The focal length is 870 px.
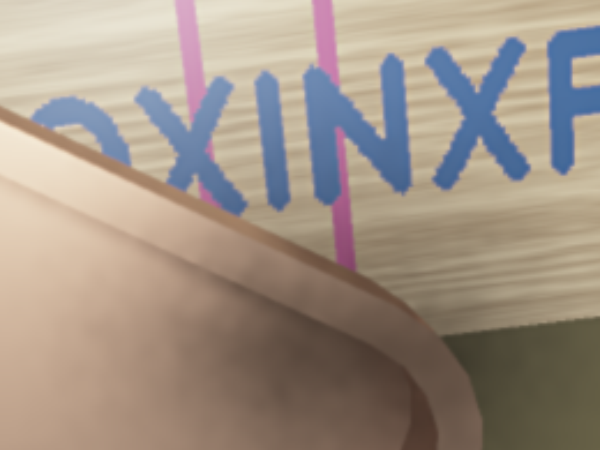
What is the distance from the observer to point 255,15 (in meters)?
0.14

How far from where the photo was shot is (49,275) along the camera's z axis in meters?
0.14

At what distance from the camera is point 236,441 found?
145 mm

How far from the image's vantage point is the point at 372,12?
141mm

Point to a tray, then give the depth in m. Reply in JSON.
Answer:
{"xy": [56, 441], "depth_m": 0.142}
